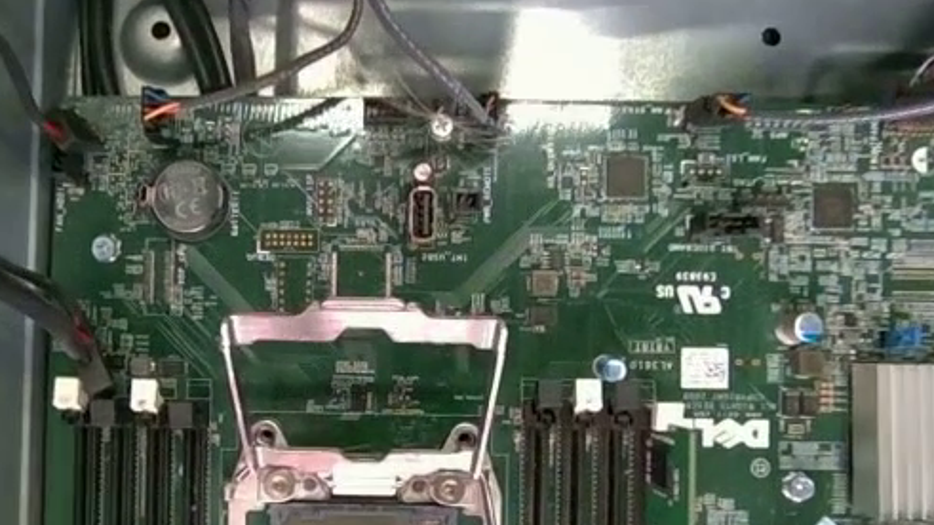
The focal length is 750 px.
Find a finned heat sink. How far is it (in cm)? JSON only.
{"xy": [908, 440], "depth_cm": 19.6}
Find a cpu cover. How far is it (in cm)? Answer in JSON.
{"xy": [362, 322], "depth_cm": 16.2}
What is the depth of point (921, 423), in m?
0.196
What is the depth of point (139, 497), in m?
0.209
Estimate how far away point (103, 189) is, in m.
0.215
